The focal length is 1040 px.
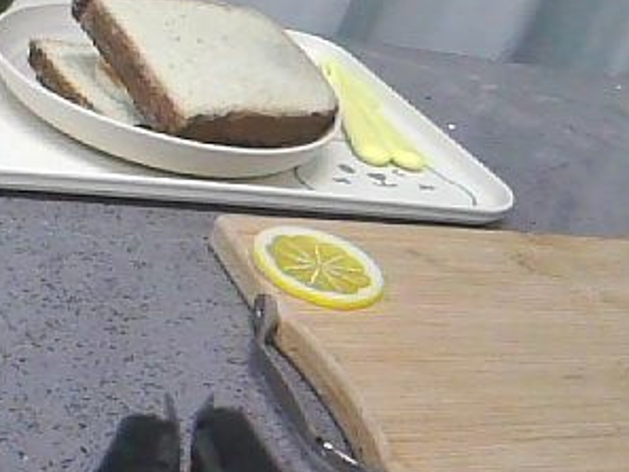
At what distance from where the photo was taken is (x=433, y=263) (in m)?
0.488

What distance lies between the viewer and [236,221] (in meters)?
0.465

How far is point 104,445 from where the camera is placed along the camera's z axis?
0.331 meters

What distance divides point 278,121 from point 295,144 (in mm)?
22

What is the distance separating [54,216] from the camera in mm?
450

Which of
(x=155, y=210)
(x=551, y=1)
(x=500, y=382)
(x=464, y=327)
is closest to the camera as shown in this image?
(x=500, y=382)

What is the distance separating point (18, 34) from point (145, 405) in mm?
299

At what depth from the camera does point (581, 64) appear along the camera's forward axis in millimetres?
1017

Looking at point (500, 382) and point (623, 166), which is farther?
point (623, 166)

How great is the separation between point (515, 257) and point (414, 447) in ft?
0.623

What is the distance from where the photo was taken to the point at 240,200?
505 mm

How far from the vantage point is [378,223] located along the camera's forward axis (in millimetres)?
550

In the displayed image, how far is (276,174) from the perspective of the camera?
1.829ft

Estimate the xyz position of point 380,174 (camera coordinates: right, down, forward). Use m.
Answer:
(0.037, -0.035, 0.604)

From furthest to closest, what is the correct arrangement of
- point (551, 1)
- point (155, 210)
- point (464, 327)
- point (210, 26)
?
1. point (551, 1)
2. point (210, 26)
3. point (155, 210)
4. point (464, 327)

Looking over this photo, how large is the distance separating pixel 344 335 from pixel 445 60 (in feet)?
1.721

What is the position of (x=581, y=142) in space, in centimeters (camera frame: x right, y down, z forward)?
(19.1, -6.8, 78.9)

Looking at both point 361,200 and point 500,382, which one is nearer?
point 500,382

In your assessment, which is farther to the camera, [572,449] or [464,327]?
[464,327]

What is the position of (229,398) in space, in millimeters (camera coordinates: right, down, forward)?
(-31, 59, 375)

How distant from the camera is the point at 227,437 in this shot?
0.110 metres

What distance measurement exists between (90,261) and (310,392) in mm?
111

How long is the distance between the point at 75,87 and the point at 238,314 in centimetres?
17.0
